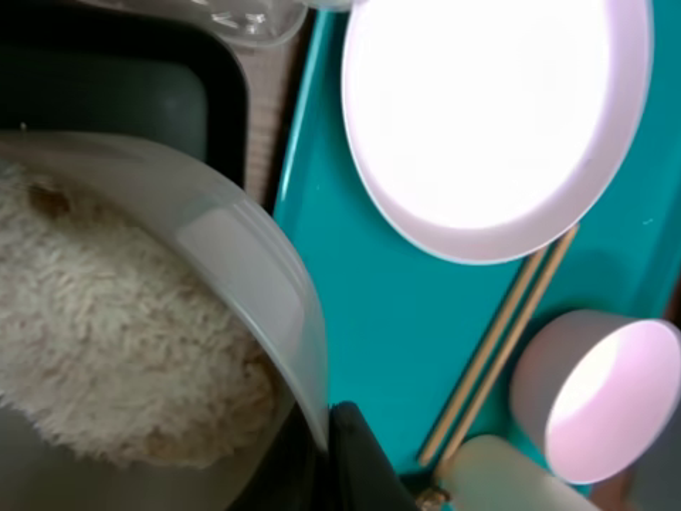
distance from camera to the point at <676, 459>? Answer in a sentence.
The point at <676, 459> lies at roughly 15.2 inches from the camera.
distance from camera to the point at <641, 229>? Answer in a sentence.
The point at <641, 229> lies at roughly 13.1 inches from the camera.
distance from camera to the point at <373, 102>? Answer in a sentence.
The point at <373, 102> lies at roughly 8.8 inches from the camera.
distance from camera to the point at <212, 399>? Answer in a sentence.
The point at <212, 399> lies at roughly 4.8 inches from the camera.
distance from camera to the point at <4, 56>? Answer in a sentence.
The point at <4, 56> lies at roughly 6.6 inches from the camera.
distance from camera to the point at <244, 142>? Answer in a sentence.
The point at <244, 142> lies at roughly 6.9 inches from the camera.
